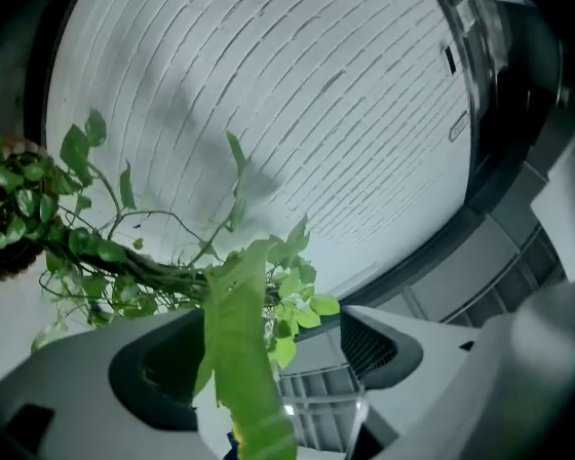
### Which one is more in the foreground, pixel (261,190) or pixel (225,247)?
Pixel (261,190)

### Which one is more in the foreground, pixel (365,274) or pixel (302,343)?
Pixel (365,274)

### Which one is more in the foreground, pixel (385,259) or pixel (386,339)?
Pixel (386,339)

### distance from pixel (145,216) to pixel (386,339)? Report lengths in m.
Around 0.91 metres

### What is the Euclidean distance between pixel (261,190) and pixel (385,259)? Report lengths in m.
Around 1.74 metres

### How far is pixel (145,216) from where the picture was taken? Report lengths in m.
Around 0.58 metres

